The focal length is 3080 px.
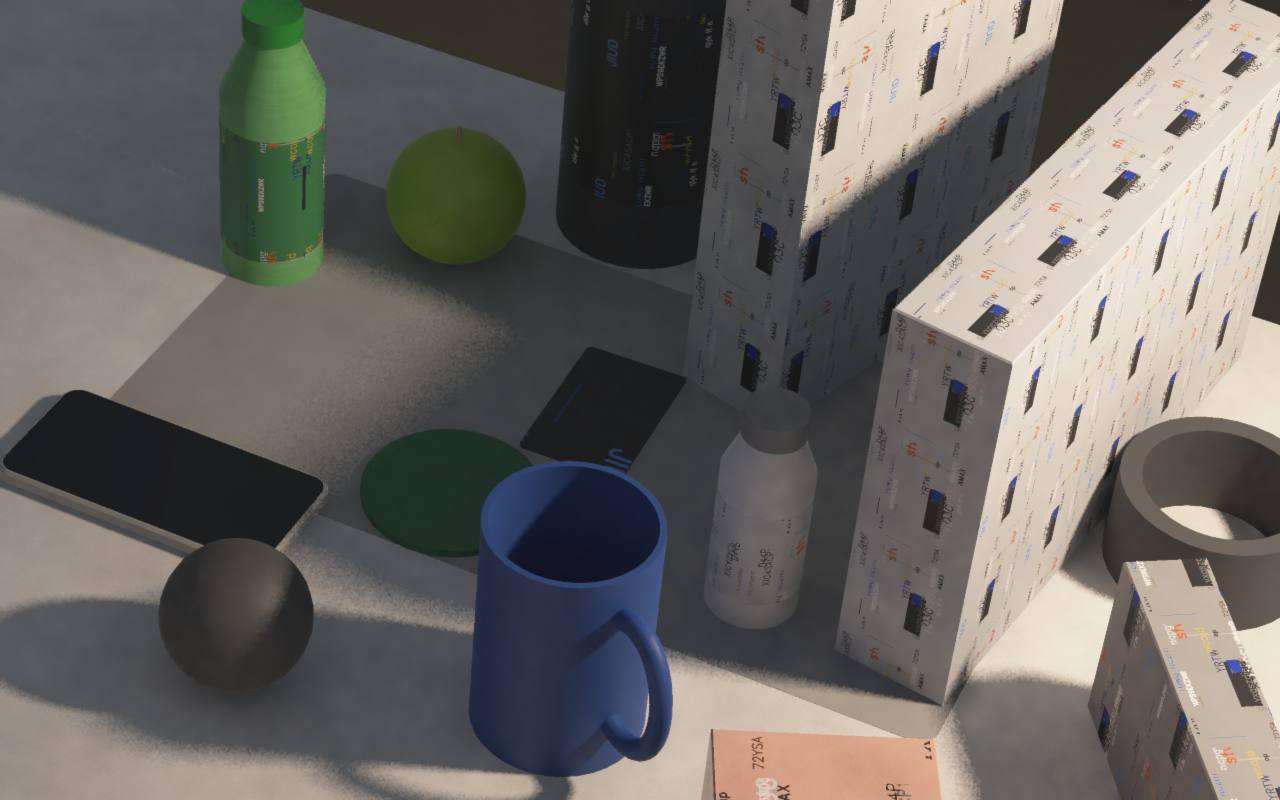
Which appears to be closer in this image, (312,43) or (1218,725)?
(1218,725)

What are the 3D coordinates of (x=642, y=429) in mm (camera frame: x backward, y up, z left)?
(-1497, -14, -1)

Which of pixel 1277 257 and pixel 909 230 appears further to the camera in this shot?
pixel 1277 257

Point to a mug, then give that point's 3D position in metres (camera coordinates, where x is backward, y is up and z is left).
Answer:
[565, 636], at (-1.266, -0.097, 0.031)

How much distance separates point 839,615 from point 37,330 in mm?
425

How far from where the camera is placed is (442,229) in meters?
1.546

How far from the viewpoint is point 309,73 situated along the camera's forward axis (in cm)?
149.9

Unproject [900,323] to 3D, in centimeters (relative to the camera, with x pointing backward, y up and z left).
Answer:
(-126.6, 3.1, -10.7)

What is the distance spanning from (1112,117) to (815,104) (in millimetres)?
134

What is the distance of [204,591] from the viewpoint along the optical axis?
1.303m

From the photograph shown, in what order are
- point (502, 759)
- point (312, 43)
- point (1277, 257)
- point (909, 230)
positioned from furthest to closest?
point (1277, 257) > point (312, 43) > point (909, 230) > point (502, 759)

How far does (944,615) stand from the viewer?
1340 millimetres

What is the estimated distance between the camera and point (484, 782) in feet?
4.314

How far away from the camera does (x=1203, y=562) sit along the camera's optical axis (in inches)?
52.13

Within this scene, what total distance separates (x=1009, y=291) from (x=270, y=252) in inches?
17.01

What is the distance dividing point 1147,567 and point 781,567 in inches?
6.48

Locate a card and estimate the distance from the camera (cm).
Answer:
[603, 411], 150.5 cm

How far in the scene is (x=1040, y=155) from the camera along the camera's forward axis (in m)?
2.993

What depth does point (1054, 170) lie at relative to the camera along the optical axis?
1348 mm
